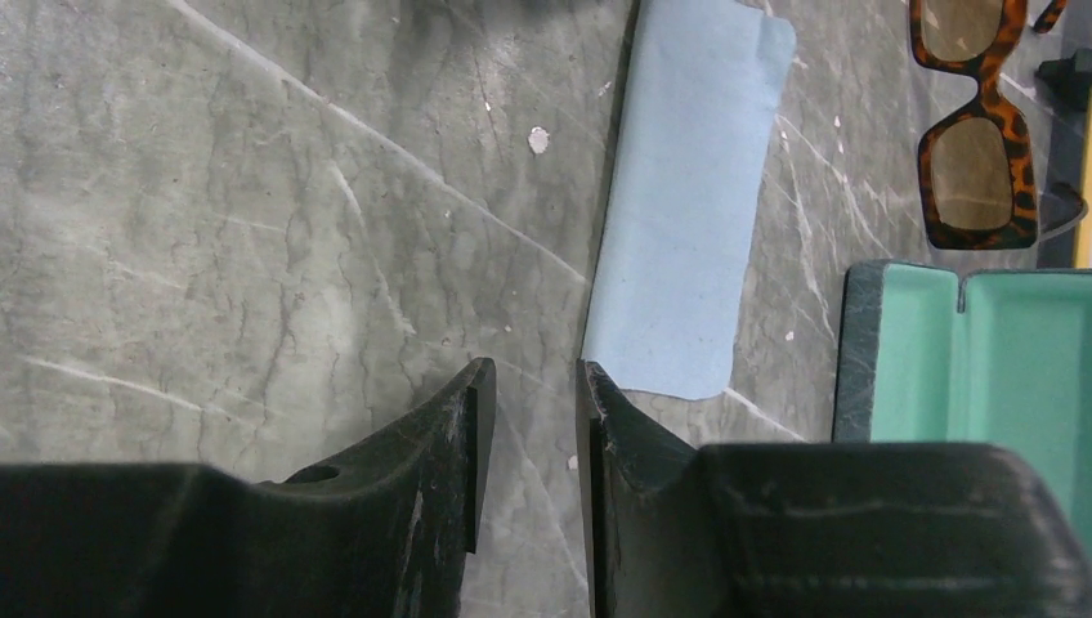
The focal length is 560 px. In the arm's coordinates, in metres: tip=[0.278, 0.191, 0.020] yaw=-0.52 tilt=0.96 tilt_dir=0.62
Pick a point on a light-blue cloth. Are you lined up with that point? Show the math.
Light-blue cloth: pixel (711, 61)
Where the gripper would land, going straight down: (511, 369)
Error right in the image ≈ 0.071 m
Error up in the image ≈ 0.099 m
Image right, in the arm's axes = (cos(yaw), sin(yaw)) = (cos(-0.52), sin(-0.52)) = (0.868, -0.497)
Image up, in the arm's axes = (-sin(yaw), cos(yaw)) = (0.497, 0.868)
Move = error right × image right + error up × image up = 0.071 × (0.868, -0.497) + 0.099 × (0.497, 0.868) = (0.111, 0.051) m
New position = tip + move = (0.278, 0.191) + (0.111, 0.051) = (0.389, 0.242) m
Distance to move = √(0.111² + 0.051²) = 0.122 m
Lined up (within 0.02 m)? 0.122 ≥ 0.02, so no
